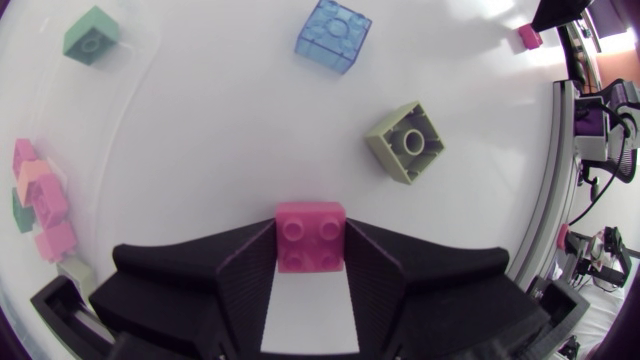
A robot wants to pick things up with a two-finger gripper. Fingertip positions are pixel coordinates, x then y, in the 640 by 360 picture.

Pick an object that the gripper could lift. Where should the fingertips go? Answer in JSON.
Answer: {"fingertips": [[353, 187], [431, 102]]}

